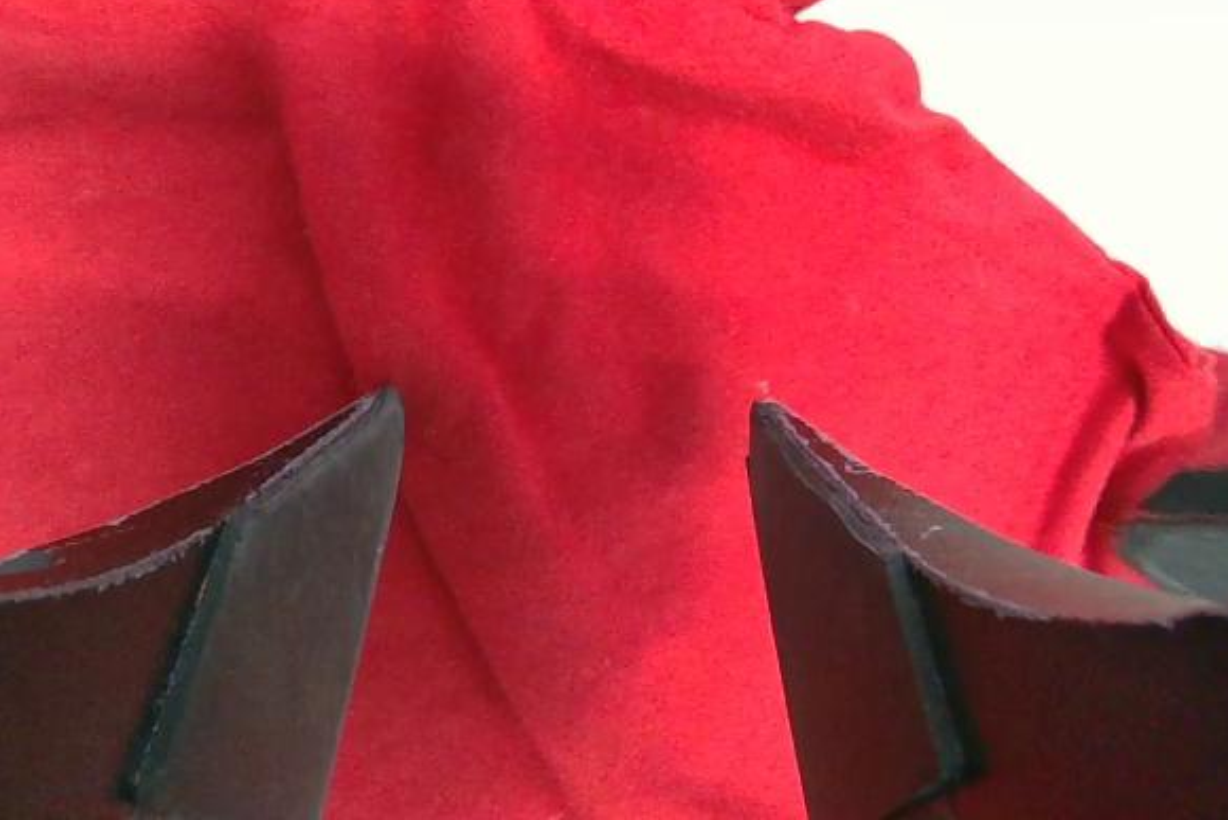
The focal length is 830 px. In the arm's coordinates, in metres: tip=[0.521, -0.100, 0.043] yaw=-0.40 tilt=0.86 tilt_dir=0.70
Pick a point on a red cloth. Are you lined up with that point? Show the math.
Red cloth: at (445, 100)
Where the gripper would land if lowered straight down: (527, 391)
Offset right in the image ≈ -0.017 m
Offset up in the image ≈ 0.056 m
Image right, in the arm's axes = (cos(yaw), sin(yaw)) = (cos(-0.40), sin(-0.40)) = (0.921, -0.389)
Image up, in the arm's axes = (-sin(yaw), cos(yaw)) = (0.389, 0.921)
Move = offset right × image right + offset up × image up = -0.017 × (0.921, -0.389) + 0.056 × (0.389, 0.921) = (0.006, 0.058) m
New position = tip + move = (0.521, -0.100) + (0.006, 0.058) = (0.527, -0.042) m
Distance to move = √(0.006² + 0.058²) = 0.058 m
Lined up (within 0.02 m)? 0.058 ≥ 0.02, so no
